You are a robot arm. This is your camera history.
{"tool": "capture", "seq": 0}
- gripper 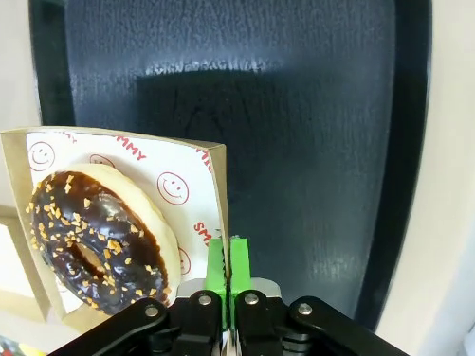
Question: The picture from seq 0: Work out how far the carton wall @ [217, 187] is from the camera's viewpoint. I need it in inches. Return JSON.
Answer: {"answer_in": 5.5}

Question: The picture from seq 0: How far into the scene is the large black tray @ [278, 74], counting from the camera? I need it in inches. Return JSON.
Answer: {"answer_in": 9.1}

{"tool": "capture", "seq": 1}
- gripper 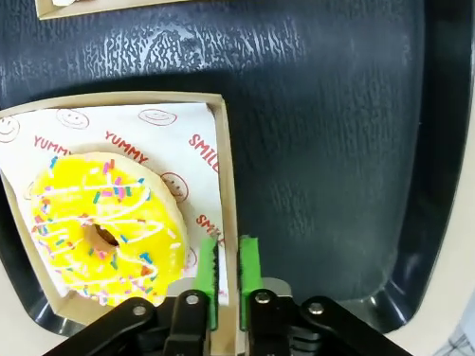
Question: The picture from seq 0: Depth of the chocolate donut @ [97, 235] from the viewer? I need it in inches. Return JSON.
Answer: {"answer_in": 5.7}

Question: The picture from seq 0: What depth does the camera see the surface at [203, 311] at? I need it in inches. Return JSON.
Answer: {"answer_in": 3.8}

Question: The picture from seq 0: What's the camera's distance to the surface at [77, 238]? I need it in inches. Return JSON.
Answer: {"answer_in": 6.0}

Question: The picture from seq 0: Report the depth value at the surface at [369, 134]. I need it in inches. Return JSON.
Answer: {"answer_in": 9.5}

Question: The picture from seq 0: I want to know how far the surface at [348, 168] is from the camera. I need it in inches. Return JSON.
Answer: {"answer_in": 10.0}

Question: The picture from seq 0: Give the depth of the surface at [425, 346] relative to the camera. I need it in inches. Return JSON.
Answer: {"answer_in": 61.3}

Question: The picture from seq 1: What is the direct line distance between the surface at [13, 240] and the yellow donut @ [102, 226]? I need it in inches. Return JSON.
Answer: {"answer_in": 3.9}

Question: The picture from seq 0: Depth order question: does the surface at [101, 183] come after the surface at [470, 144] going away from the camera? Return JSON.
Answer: {"answer": false}

